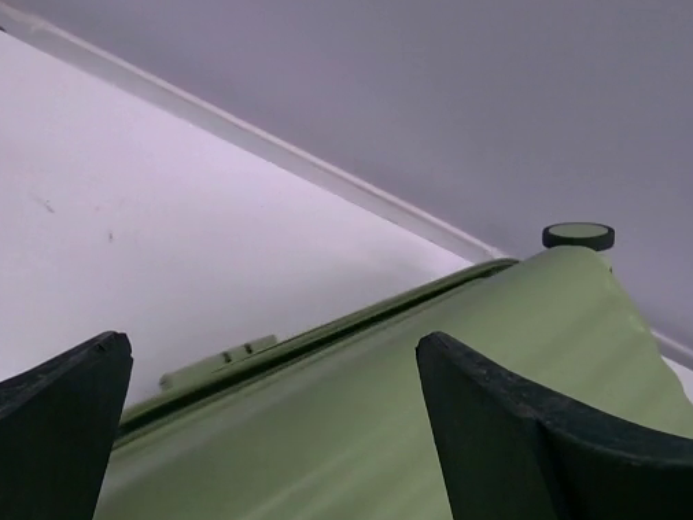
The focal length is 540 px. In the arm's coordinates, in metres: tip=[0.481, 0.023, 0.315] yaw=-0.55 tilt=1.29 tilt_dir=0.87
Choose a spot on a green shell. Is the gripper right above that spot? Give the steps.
Green shell: at (398, 464)
Where the gripper would land: (107, 430)
Error right in the picture ~ 0.080 m
Error up in the picture ~ -0.032 m
Picture right, in the arm's axes = (cos(yaw), sin(yaw)) = (cos(-0.55), sin(-0.55)) = (0.853, -0.523)
Picture up, in the arm's axes = (-sin(yaw), cos(yaw)) = (0.523, 0.853)
Move = error right * picture right + error up * picture up = 0.080 * (0.853, -0.523) + (-0.032) * (0.523, 0.853) = (0.052, -0.069) m
New position = tip + move = (0.481, 0.023) + (0.052, -0.069) = (0.533, -0.046) m
Distance to move = sqrt(0.052**2 + (-0.069)**2) = 0.086 m
Lined up (within 0.02 m)? 0.086 >= 0.02, so no
